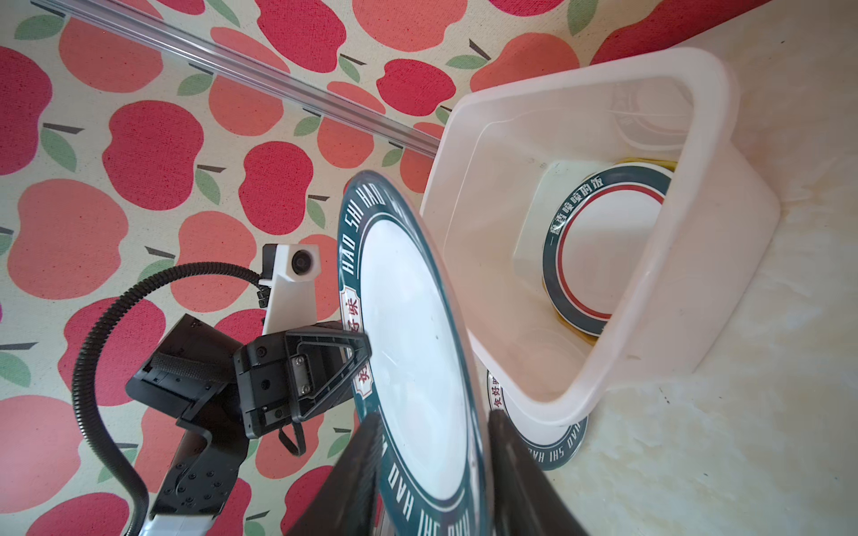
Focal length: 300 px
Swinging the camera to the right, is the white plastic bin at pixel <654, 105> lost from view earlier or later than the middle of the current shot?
later
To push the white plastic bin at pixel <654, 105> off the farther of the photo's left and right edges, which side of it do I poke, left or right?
right
